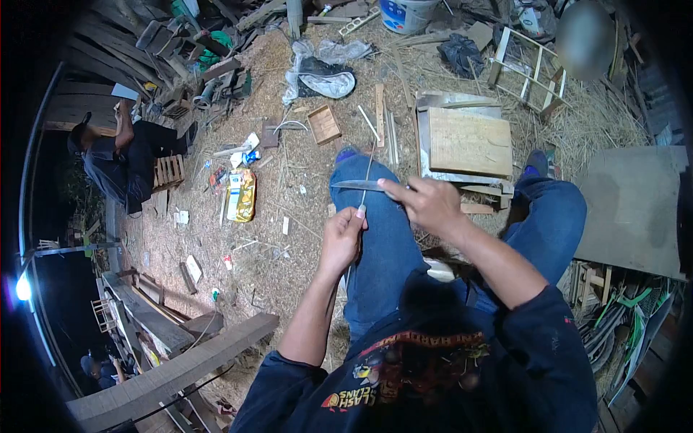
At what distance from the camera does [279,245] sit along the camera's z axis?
1018mm

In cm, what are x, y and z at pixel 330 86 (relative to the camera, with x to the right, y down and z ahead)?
(-11.2, -62.1, 87.5)

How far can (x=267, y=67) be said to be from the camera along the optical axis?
36.05 inches

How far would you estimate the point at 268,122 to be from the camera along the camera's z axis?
3.270ft

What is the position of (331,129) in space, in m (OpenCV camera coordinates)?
(-0.105, -0.411, 0.919)

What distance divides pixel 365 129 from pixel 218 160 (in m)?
0.907

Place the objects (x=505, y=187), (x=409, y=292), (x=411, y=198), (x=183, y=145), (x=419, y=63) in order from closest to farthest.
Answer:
(x=411, y=198)
(x=409, y=292)
(x=505, y=187)
(x=419, y=63)
(x=183, y=145)

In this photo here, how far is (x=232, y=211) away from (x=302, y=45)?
966 millimetres

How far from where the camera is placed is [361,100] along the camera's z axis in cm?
89.6

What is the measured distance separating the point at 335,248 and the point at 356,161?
0.175 metres

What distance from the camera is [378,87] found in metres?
0.859

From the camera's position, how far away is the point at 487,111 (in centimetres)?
59.7

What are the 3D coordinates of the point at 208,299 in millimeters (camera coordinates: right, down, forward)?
(-972, 506, 1176)

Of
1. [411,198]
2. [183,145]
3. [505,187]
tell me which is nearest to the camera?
[411,198]

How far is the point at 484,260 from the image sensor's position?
32.5 centimetres

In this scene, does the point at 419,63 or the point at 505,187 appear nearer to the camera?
the point at 505,187

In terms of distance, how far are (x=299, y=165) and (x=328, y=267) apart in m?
0.728

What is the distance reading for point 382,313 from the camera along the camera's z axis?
1.439 ft

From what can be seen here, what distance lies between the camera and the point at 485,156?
58.1 cm

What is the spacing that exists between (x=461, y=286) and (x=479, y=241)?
192 mm

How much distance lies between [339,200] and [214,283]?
3.944 ft

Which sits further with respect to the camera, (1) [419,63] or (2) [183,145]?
(2) [183,145]
